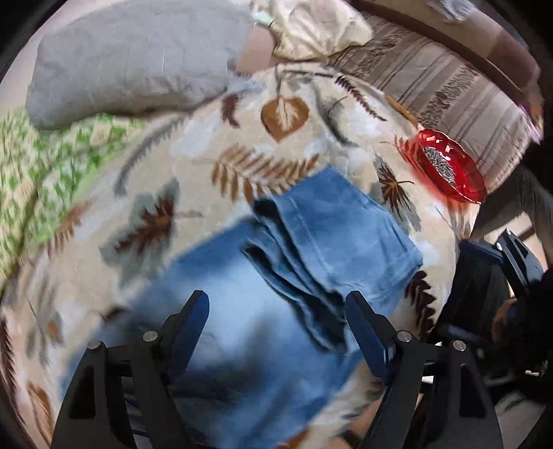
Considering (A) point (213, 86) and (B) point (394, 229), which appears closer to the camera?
(B) point (394, 229)

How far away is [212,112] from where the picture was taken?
1.173 feet

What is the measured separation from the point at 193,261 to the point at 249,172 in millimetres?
163

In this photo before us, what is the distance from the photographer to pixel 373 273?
199 mm

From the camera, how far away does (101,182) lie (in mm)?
272

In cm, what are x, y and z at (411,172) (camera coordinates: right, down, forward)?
(25.3, -12.2, 32.5)

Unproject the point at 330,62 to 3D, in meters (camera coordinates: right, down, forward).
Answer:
(0.188, -0.598, 0.524)

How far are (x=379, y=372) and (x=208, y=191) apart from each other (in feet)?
0.908

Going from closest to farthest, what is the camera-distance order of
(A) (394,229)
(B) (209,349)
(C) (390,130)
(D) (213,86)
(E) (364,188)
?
(B) (209,349) < (A) (394,229) < (E) (364,188) < (D) (213,86) < (C) (390,130)

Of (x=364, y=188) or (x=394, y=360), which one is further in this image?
(x=364, y=188)

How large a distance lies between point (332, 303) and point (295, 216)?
89mm

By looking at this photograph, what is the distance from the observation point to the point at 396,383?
47 mm

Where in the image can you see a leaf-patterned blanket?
[221,152]

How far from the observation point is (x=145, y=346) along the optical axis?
6.3 centimetres

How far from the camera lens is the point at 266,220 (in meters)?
0.202

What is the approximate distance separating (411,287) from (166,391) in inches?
11.02

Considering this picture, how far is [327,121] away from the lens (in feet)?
1.189

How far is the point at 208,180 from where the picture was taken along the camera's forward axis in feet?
0.936
